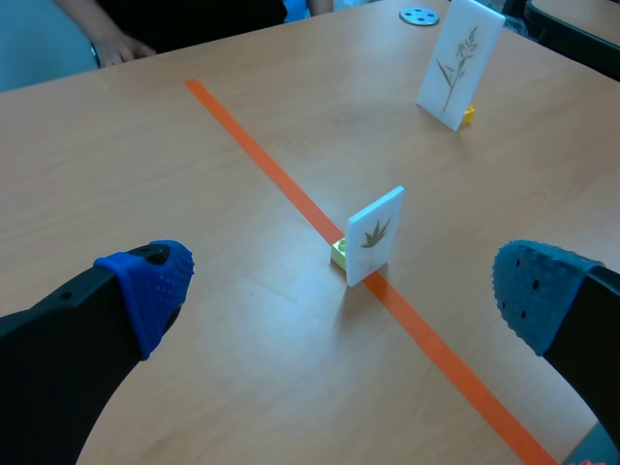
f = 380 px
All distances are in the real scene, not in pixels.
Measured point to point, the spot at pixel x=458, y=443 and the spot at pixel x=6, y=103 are 24.9 inches apart.
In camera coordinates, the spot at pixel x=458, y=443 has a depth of 10.8 inches.
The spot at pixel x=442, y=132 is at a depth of 19.8 inches.
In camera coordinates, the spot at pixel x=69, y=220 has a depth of 14.9 inches.
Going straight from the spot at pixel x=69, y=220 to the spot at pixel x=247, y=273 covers 7.6 inches.
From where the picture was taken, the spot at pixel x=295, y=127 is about 19.2 inches away.
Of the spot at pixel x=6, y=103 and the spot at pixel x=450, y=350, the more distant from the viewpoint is the spot at pixel x=6, y=103.
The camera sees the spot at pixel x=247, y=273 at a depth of 13.9 inches.
